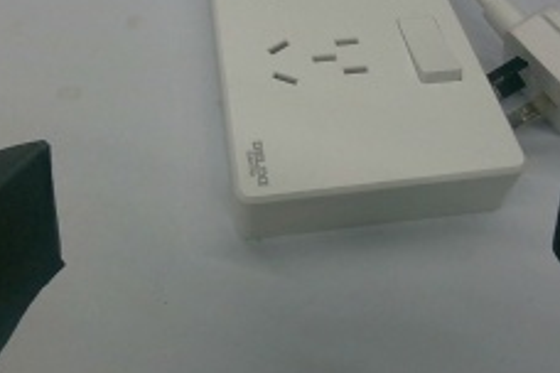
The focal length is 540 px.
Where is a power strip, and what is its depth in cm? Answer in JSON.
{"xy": [372, 141], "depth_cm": 15.9}
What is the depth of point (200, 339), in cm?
15.0
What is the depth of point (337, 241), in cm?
16.7
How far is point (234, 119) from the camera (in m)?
0.164
